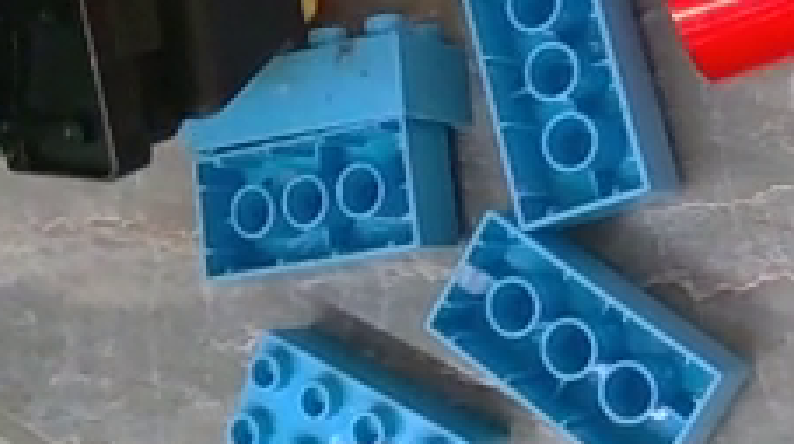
The small blue brick at pixel x=578, y=344 — how long is it? Use cm.
Answer:
6.7
Could a parallel gripper set to 9 centimetres close around the small blue brick at pixel x=578, y=344? (Y/N)
Answer:
Y
Camera-to-small blue brick at pixel x=578, y=344 range? Use cm.
Answer:
29.9
Estimate, in the real 3D scene, the distance from the light blue brick at pixel x=369, y=442 to the small blue brick at pixel x=578, y=344. Use cm.
Answer:
5.7
what is distance of the light blue brick at pixel x=369, y=442 to the camera
Use cm.
Answer:
31.7
